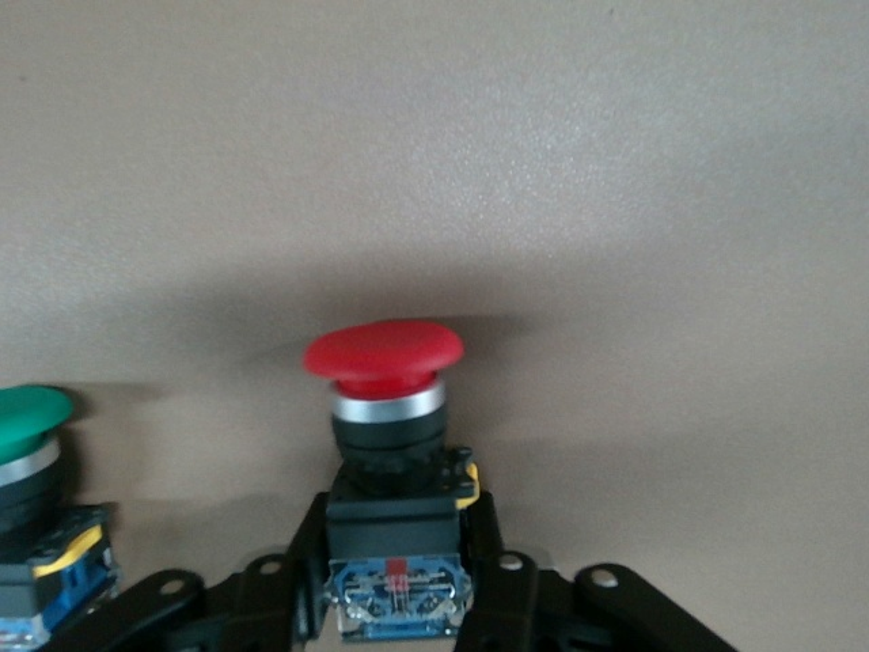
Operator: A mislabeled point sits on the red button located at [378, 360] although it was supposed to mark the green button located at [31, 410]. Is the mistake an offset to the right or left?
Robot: Right.
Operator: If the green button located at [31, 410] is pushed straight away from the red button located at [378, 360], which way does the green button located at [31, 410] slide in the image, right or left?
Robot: Left.
